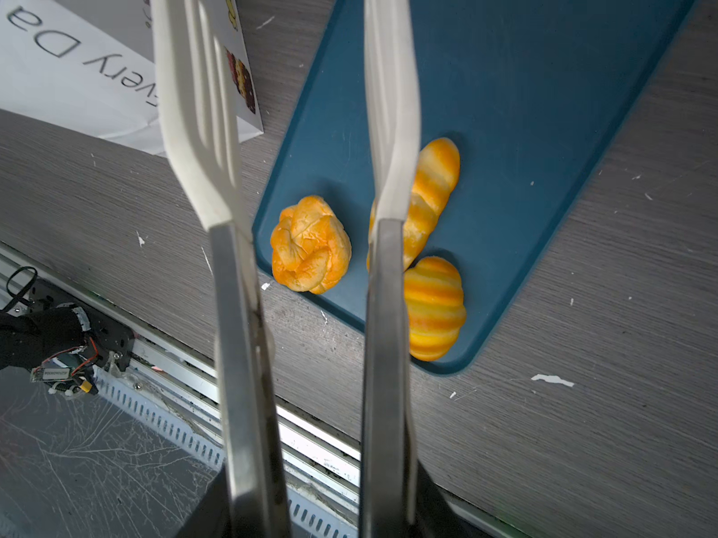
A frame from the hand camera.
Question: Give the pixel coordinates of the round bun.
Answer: 310,244

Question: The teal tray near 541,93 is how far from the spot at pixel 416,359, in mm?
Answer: ~253 millimeters

